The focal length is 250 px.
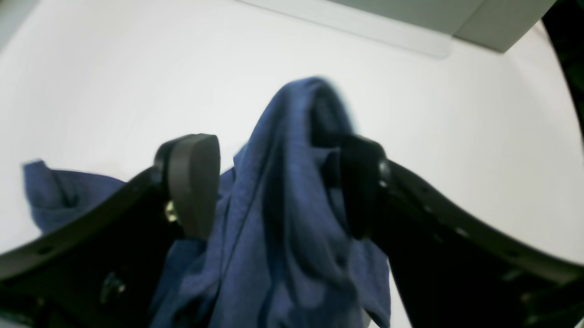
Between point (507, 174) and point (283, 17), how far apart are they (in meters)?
0.401

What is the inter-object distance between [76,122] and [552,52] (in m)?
0.805

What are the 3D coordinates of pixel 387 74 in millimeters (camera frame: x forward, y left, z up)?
(377, -147, 135)

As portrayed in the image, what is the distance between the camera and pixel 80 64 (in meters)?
0.290

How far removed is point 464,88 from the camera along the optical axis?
398 mm

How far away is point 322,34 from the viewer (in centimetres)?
38.1

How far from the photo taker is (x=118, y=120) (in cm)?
27.6

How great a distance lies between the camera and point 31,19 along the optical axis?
0.978 ft

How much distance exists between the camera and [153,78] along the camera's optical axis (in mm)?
303

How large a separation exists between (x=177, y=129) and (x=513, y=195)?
0.451 m

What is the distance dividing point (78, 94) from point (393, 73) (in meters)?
0.412

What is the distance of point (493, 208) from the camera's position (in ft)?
1.078

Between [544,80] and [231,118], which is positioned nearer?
[231,118]

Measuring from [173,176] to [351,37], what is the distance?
1.300 feet

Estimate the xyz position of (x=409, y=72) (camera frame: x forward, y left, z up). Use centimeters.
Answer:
(38.7, -18.6, 14.3)

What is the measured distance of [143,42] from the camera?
0.317 meters

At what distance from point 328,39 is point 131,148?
1.011 feet

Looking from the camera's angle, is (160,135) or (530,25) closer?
(160,135)

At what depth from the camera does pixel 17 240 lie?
21.8cm

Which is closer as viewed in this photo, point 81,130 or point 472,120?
point 81,130

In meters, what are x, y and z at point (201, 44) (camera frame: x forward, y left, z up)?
(0.334, 0.118, 0.161)
